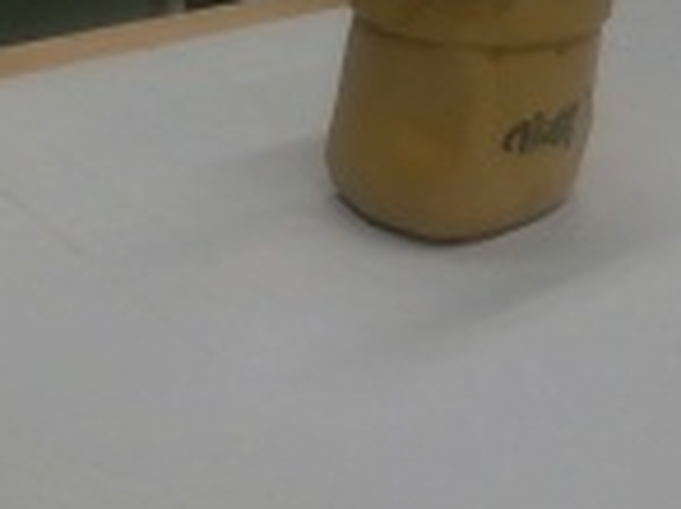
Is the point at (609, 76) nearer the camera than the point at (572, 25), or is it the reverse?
point at (572, 25)
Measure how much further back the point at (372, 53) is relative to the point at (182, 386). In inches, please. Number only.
2.3
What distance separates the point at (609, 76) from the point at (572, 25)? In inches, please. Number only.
6.7
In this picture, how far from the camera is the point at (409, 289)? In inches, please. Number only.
11.3
